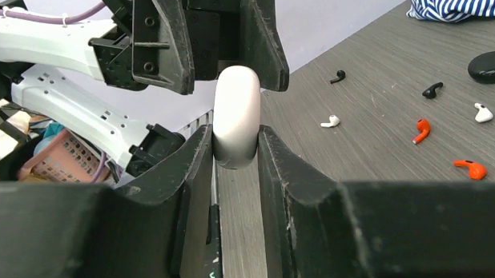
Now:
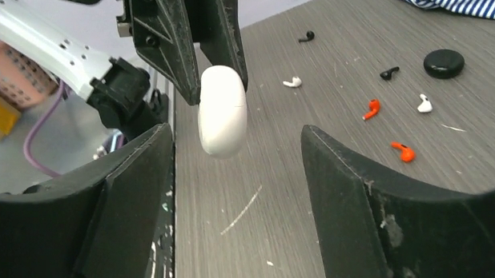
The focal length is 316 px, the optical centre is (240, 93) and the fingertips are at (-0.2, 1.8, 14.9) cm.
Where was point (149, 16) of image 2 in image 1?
[151, 39]
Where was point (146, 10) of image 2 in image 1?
[148, 34]
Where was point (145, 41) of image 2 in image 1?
[143, 67]
